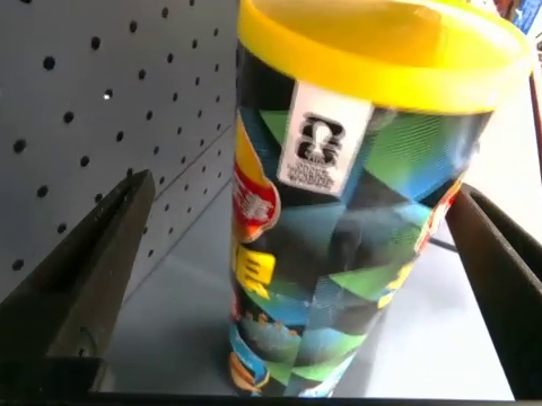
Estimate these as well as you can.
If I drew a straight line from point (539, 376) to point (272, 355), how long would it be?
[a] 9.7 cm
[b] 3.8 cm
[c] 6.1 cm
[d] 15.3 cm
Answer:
a
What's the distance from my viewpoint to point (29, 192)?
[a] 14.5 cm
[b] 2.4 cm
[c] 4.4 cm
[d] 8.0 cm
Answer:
a
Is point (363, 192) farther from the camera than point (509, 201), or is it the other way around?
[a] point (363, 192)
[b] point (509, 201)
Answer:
b
